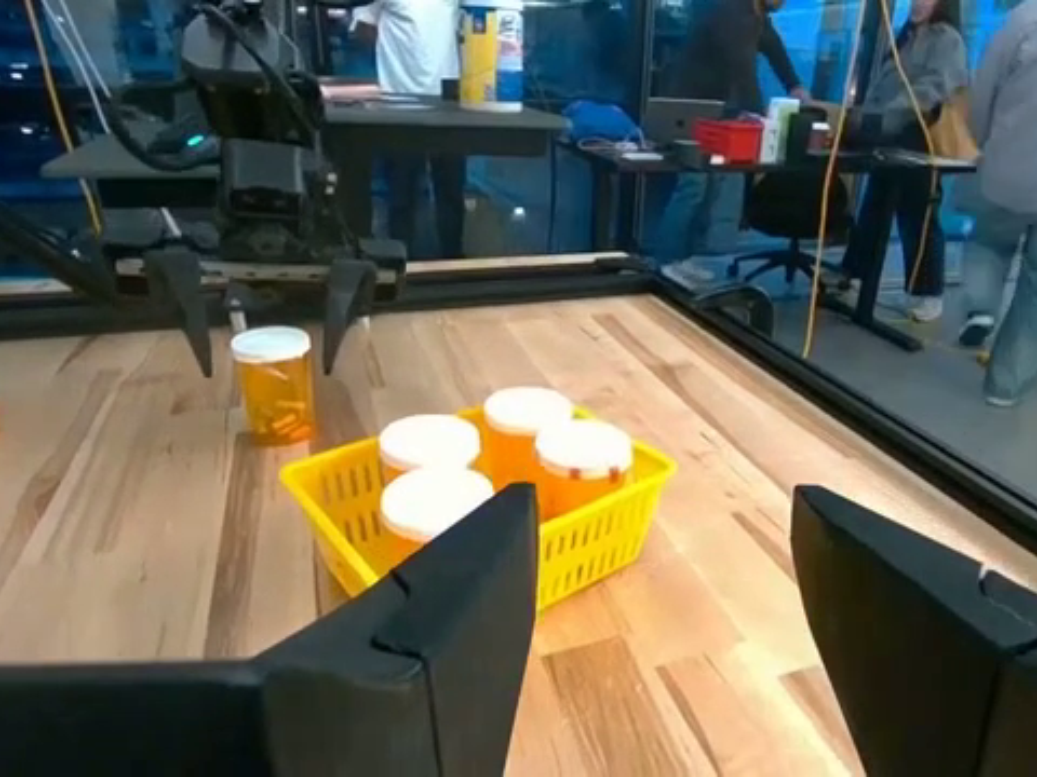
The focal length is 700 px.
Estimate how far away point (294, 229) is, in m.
0.449
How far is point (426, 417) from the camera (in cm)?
33.8
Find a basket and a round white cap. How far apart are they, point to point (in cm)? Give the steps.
Basket: pixel (588, 538), depth ≈ 31.3 cm
Round white cap: pixel (526, 409), depth ≈ 35.5 cm
Gap in the image plane ≈ 6.5 cm
Depth gap = 35.5 - 31.3 = 4.2 cm
Straight-line distance = sqrt(gap in the image plane^2 + depth gap^2) = sqrt(6.5^2 + 4.2^2) = 7.7 cm
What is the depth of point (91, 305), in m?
0.606
